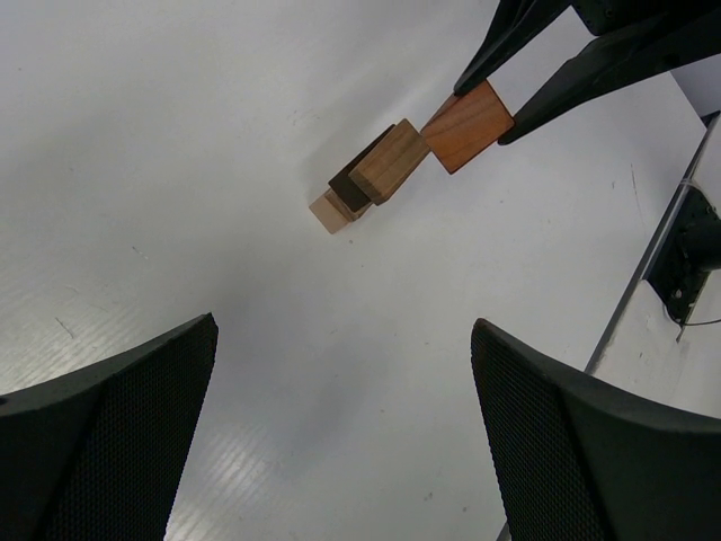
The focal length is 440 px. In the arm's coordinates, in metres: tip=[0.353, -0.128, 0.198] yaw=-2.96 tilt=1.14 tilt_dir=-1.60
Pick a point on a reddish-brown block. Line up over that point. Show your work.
Reddish-brown block: at (468, 126)
Where the gripper would land: (241, 347)
Gap right in the image ≈ 0.078 m
Gap up in the image ≈ 0.109 m
Image right, in the arm's axes = (cos(yaw), sin(yaw)) = (cos(-2.96), sin(-2.96)) = (-0.984, -0.181)
Image up, in the arm's axes = (-sin(yaw), cos(yaw)) = (0.181, -0.984)
Move = gap right * image right + gap up * image up = 0.078 * (-0.984, -0.181) + 0.109 * (0.181, -0.984) = (-0.057, -0.121) m
Goal = tip + move = (0.353, -0.128) + (-0.057, -0.121) = (0.296, -0.249) m
Length of the move = sqrt((-0.057)^2 + (-0.121)^2) = 0.134 m
Already lined up (within 0.02 m)? 0.134 >= 0.02, so no
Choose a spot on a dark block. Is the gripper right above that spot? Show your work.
Dark block: at (352, 189)
Where the gripper would land: (241, 347)
Gap right in the image ≈ 0.058 m
Gap up in the image ≈ 0.109 m
Image right, in the arm's axes = (cos(yaw), sin(yaw)) = (cos(-2.96), sin(-2.96)) = (-0.984, -0.181)
Image up, in the arm's axes = (-sin(yaw), cos(yaw)) = (0.181, -0.984)
Move = gap right * image right + gap up * image up = 0.058 * (-0.984, -0.181) + 0.109 * (0.181, -0.984) = (-0.037, -0.118) m
Goal = tip + move = (0.353, -0.128) + (-0.037, -0.118) = (0.316, -0.246) m
Length of the move = sqrt((-0.037)^2 + (-0.118)^2) = 0.124 m
Lined up (within 0.02 m)? 0.124 >= 0.02, so no
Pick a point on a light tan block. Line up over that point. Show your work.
Light tan block: at (389, 161)
Where the gripper would land: (241, 347)
Gap right in the image ≈ 0.073 m
Gap up in the image ≈ 0.123 m
Image right, in the arm's axes = (cos(yaw), sin(yaw)) = (cos(-2.96), sin(-2.96)) = (-0.984, -0.181)
Image up, in the arm's axes = (-sin(yaw), cos(yaw)) = (0.181, -0.984)
Move = gap right * image right + gap up * image up = 0.073 * (-0.984, -0.181) + 0.123 * (0.181, -0.984) = (-0.050, -0.134) m
Goal = tip + move = (0.353, -0.128) + (-0.050, -0.134) = (0.303, -0.262) m
Length of the move = sqrt((-0.050)^2 + (-0.134)^2) = 0.143 m
Already lined up (within 0.02 m)? 0.143 >= 0.02, so no
